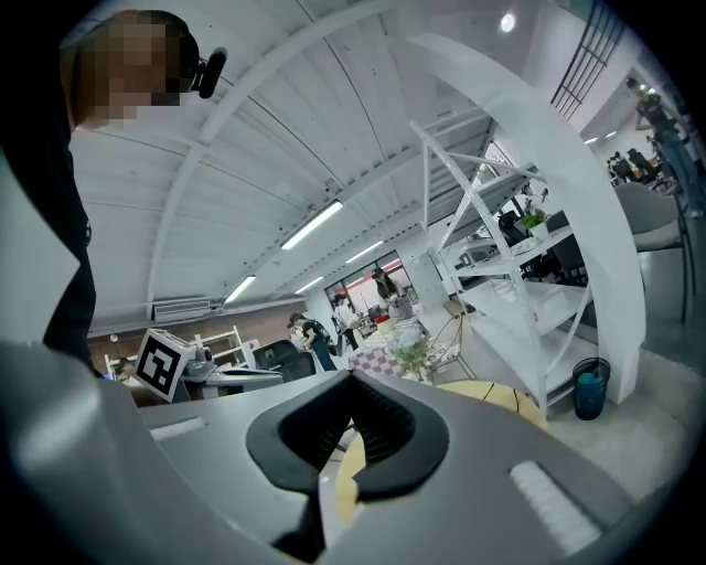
Operator: Give an estimate of the distance between pixel <225, 262> and pixel <437, 294>. Answer in cm.
Robot: 578 cm
Operator: Seen from the camera, which is farther off, pixel <421, 241> or pixel <264, 262>?
Robot: pixel <421, 241>
Operator: Who's farther from the camera here, pixel <275, 352> or pixel <417, 301>?
Robot: pixel <417, 301>
Operator: Estimate the distance from the camera to pixel <241, 276>. Answer in cm.
Robot: 345 cm
Operator: Pixel <241, 276> to pixel <417, 301>, how far? Answer in cm.
Robot: 528 cm
